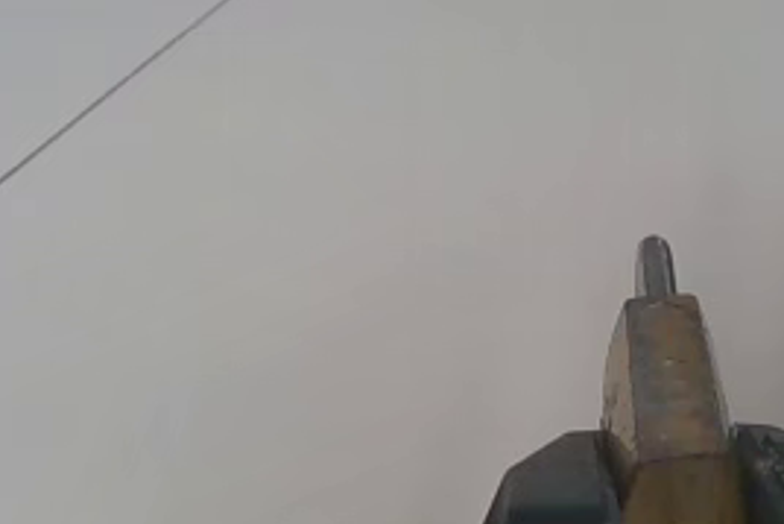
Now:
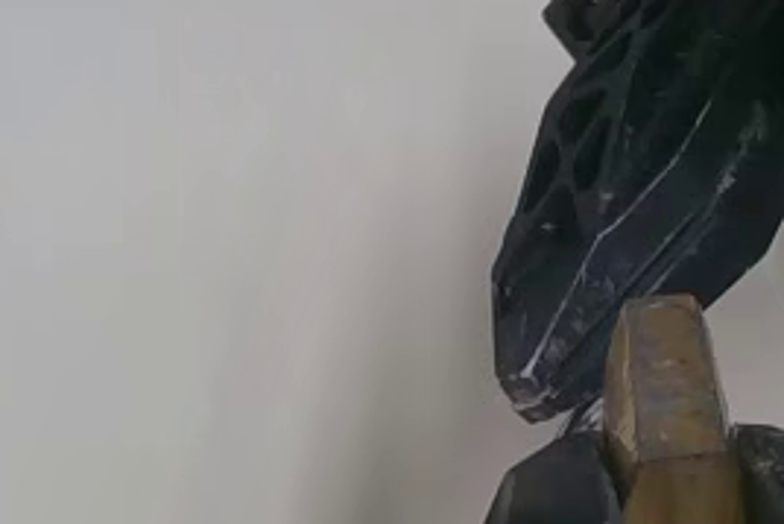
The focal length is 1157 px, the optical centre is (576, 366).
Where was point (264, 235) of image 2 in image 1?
[628, 241]
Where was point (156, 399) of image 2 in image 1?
[521, 388]
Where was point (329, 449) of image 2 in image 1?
hidden
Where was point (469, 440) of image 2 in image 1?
out of view
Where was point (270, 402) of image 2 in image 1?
hidden
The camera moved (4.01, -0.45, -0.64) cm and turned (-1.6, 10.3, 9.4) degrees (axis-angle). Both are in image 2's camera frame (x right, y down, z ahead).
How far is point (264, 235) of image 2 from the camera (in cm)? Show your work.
Same point in image 1: (628, 241)
Lens distortion: small
With the camera's turn undone = (628, 241) rotated by (1.6, -10.3, -9.4) degrees = (396, 217)
Parallax in x = 396 − 264 = 132 px
Pixels from centre = 396 − 576 = -180 px
Depth = (focal length × move right − pixels from centre × move ahead) ÷ parallax = (1157 × 4.01 − (-180) × (-0.64)) ÷ 132 = (4639.57 − 115.2) ÷ 132 = 4524.37 ÷ 132 = 34.3 cm
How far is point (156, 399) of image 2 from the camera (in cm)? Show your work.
Same point in image 1: (521, 388)
Lens distortion: small
With the camera's turn undone = (521, 388) rotated by (1.6, -10.3, -9.4) degrees = (311, 382)
Parallax in x = 311 − 156 = 155 px
Pixels from centre = 311 − 576 = -265 px
Depth = (focal length × move right − pixels from centre × move ahead) ÷ parallax = (1157 × 4.01 − (-265) × (-0.64)) ÷ 155 = (4639.57 − 169.6) ÷ 155 = 4469.97 ÷ 155 = 28.8 cm
